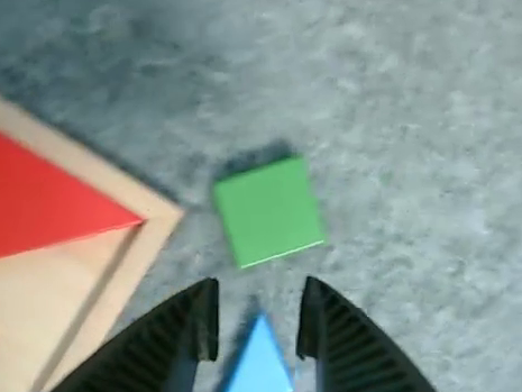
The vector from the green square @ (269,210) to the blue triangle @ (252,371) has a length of 6.2 cm.
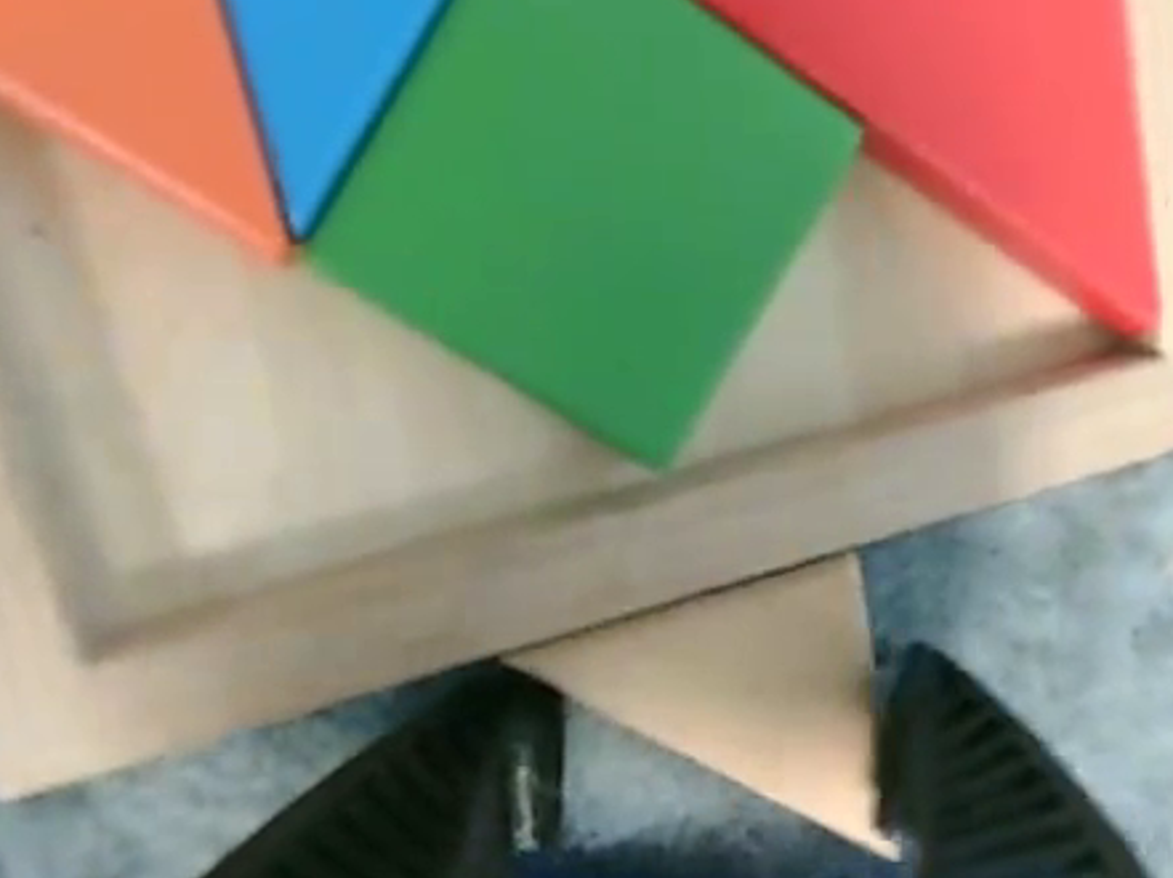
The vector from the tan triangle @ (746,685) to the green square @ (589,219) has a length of 4.7 cm.
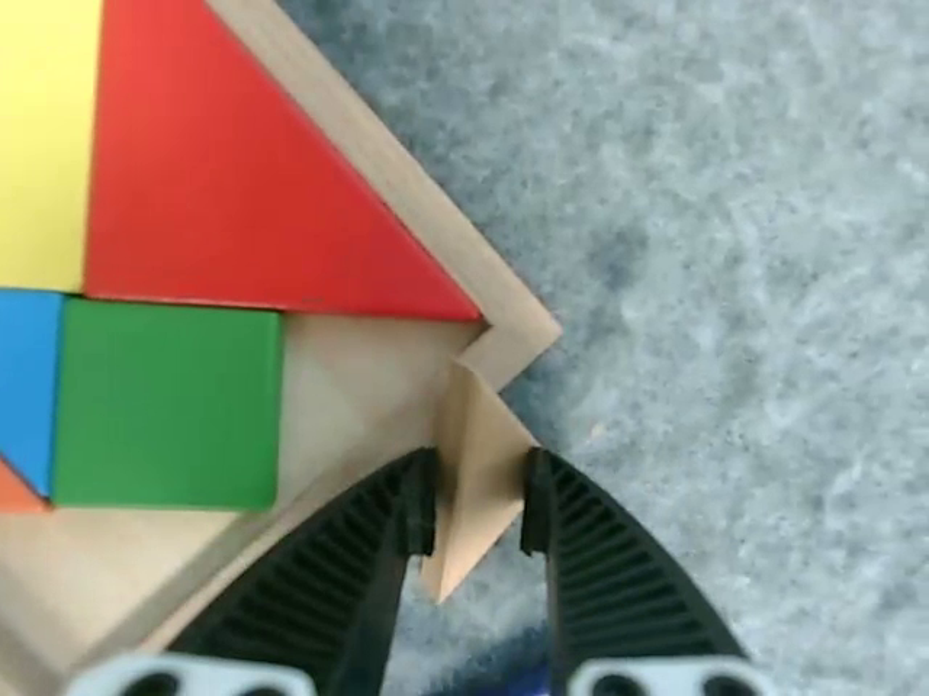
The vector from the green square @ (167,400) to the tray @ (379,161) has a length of 5.6 cm.
